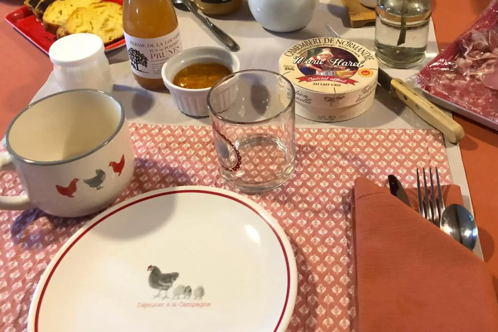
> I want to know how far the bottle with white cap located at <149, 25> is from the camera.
Looks like 79.8 centimetres.
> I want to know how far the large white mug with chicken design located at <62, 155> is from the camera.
Looks like 70.5 centimetres.
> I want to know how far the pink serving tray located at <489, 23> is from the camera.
Looks like 89.3 centimetres.
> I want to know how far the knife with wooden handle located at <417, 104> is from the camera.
Looks like 77.5 centimetres.
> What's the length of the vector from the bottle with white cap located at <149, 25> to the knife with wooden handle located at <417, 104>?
~30.7 centimetres
